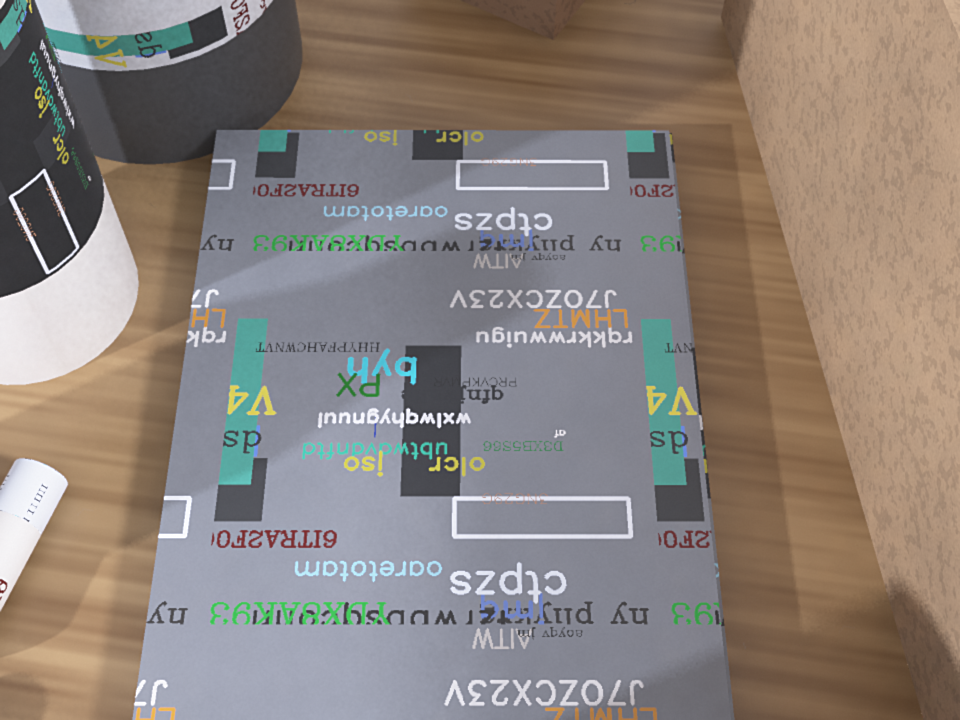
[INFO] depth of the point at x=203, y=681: 294 mm
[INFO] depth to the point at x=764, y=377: 350 mm
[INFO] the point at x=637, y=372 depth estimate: 338 mm
